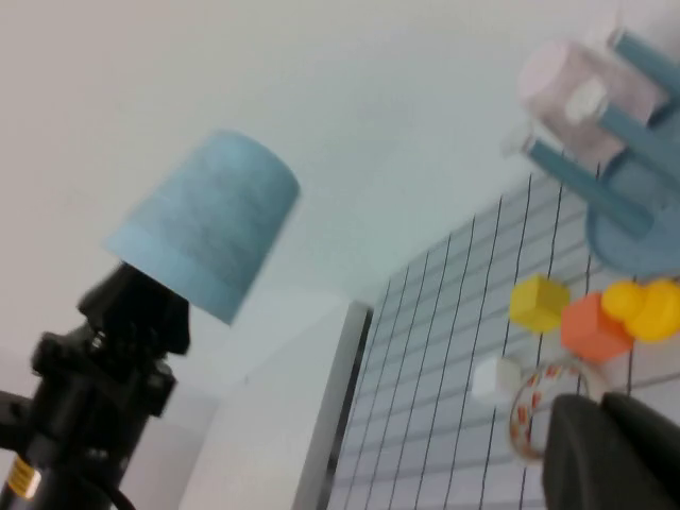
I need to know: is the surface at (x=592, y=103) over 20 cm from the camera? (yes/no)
yes
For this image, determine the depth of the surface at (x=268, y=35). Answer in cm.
58.6
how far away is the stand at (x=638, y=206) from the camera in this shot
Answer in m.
0.475
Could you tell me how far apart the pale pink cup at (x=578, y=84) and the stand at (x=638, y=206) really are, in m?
0.106
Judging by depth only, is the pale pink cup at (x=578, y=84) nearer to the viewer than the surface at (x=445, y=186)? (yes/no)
yes
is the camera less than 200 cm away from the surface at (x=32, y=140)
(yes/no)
yes
